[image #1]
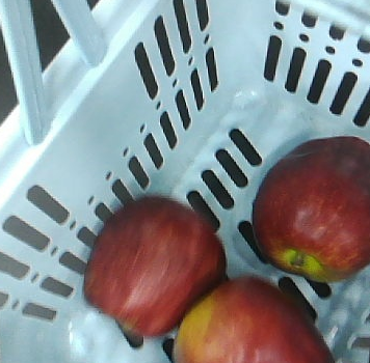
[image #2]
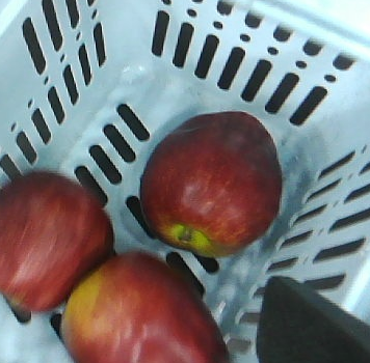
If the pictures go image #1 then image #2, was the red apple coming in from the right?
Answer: yes
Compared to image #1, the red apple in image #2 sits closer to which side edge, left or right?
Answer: left
